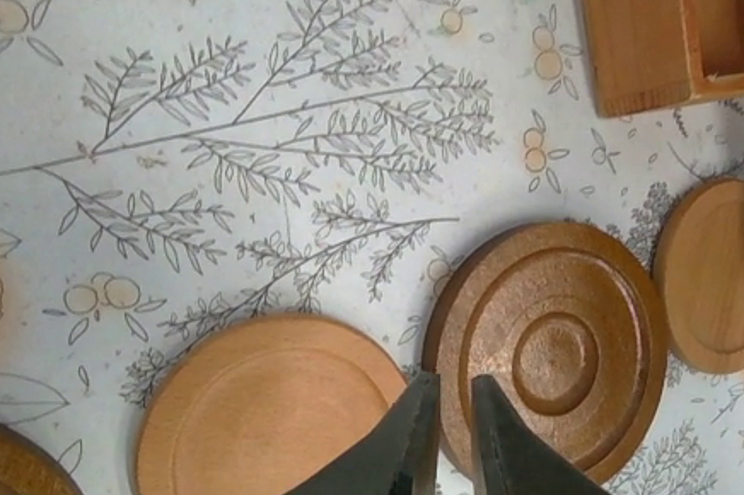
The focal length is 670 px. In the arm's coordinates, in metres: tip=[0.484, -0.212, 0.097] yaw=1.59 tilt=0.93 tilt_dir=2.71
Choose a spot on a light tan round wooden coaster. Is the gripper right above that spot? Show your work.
Light tan round wooden coaster: pixel (280, 393)
Where the gripper would land: (336, 345)
Gap right in the picture ≈ -0.017 m
Gap up in the picture ≈ -0.015 m
Picture right, in the arm's axes = (cos(yaw), sin(yaw)) = (cos(1.59), sin(1.59)) = (-0.019, 1.000)
Picture up, in the arm's axes = (-sin(yaw), cos(yaw)) = (-1.000, -0.019)
Move = gap right × picture right + gap up × picture up = -0.017 × (-0.019, 1.000) + (-0.015) × (-1.000, -0.019) = (0.015, -0.017) m
New position = tip + move = (0.484, -0.212) + (0.015, -0.017) = (0.499, -0.229) m
Distance to move = √(0.015² + (-0.017)²) = 0.023 m
Lined up (within 0.02 m)? 0.023 ≥ 0.02, so no
